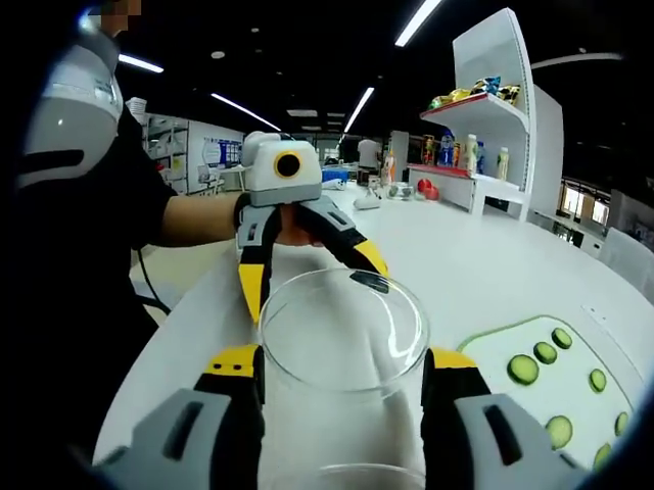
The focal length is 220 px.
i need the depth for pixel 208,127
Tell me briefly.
Depth: 4.859 metres.
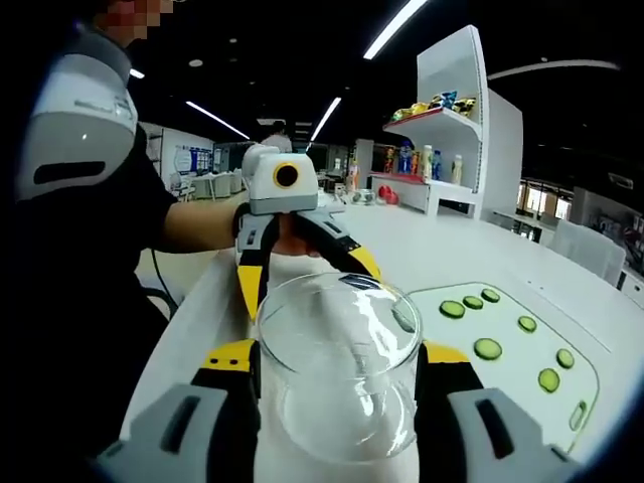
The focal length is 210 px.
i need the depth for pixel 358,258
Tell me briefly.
Depth: 0.186 metres.
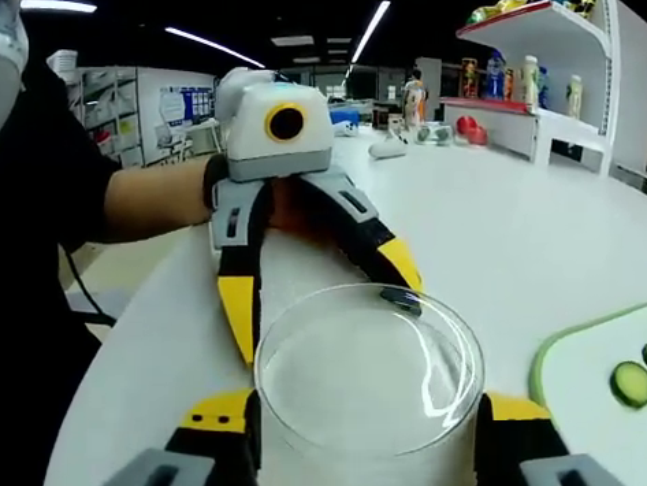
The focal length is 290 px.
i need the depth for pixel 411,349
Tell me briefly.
Depth: 0.139 metres.
